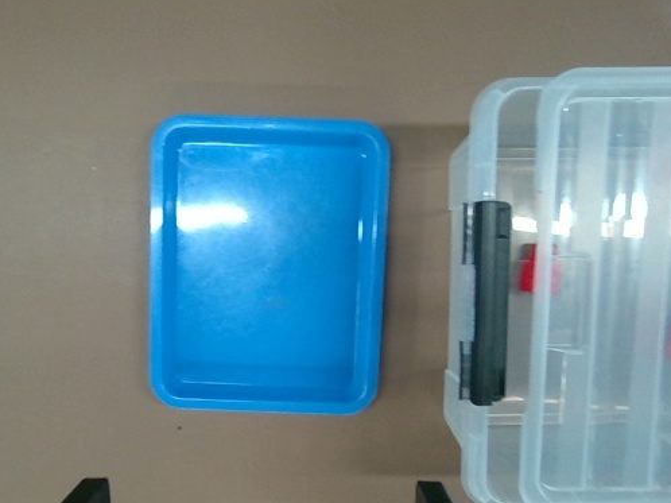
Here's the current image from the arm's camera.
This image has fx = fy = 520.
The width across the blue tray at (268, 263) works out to 27 cm.
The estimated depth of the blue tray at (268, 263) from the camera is 62 cm.
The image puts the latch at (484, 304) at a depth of 45 cm.
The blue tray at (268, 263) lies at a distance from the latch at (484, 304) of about 26 cm.
